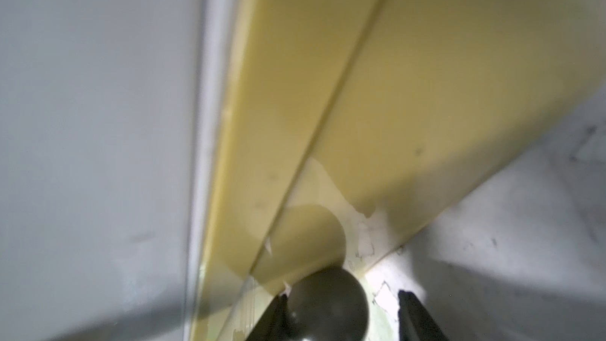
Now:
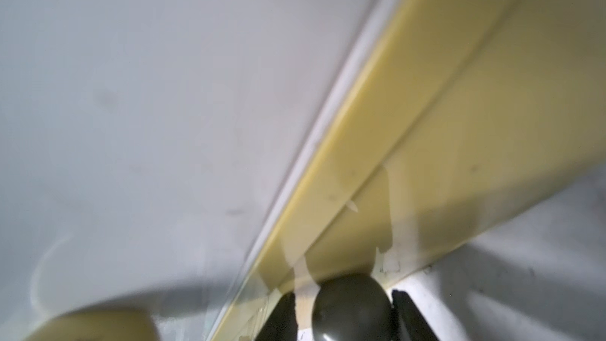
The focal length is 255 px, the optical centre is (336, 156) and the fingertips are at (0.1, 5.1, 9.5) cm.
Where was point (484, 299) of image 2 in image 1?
[453, 274]
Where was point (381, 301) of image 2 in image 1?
[354, 292]
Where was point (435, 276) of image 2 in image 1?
[407, 256]
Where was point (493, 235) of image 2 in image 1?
[456, 208]
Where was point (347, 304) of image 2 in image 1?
[320, 300]
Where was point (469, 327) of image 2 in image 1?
[441, 302]
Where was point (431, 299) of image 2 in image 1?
[405, 279]
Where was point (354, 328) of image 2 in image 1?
[328, 324]
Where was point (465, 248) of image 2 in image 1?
[432, 224]
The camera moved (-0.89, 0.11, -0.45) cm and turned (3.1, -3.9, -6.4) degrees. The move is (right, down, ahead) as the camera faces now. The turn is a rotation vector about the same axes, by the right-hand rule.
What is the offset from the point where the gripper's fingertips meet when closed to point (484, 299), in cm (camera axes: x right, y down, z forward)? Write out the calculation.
Match in image 1: (453, 274)
Lens distortion: small
Without the rotation = (453, 274) rotated by (-3.1, 3.9, 6.4) degrees = (463, 310)
Shift in x = 463 − 484 = -21 px
Pixels from centre = 463 − 336 = 127 px
Depth = (focal length × move right − pixels from centre × move ahead) / shift = (255 × (-0.89) − 127 × (-0.45)) / (-21) = (-226.95 − (-57.15)) / (-21) = -169.8 / (-21) = 8.1 cm
Right of the camera ≈ 4.7 cm
Down from the camera ≈ 4.2 cm
From the fingertips = (right, down, depth) − fingertips = (4.7, 4.2, 8.1) − (0.1, 5.1, 9.5) = (4.6, -0.9, -1.4) cm
Between the fingers? maybe
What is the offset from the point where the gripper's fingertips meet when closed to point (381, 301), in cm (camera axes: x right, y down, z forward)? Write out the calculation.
Match in image 1: (354, 292)
Lens distortion: small
Without the rotation = (354, 292) rotated by (-3.1, 3.9, 6.4) degrees = (356, 313)
Shift in x = 356 − 381 = -25 px
Pixels from centre = 356 − 336 = 20 px
Depth = (focal length × move right − pixels from centre × move ahead) / shift = (255 × (-0.89) − 20 × (-0.45)) / (-25) = (-226.95 − (-9)) / (-25) = -217.95 / (-25) = 8.7 cm
Right of the camera ≈ 1.5 cm
Down from the camera ≈ 4.6 cm
From the fingertips = (right, down, depth) − fingertips = (1.5, 4.6, 8.7) − (0.1, 5.1, 9.5) = (1.4, -0.5, -0.8) cm
Between the fingers? yes
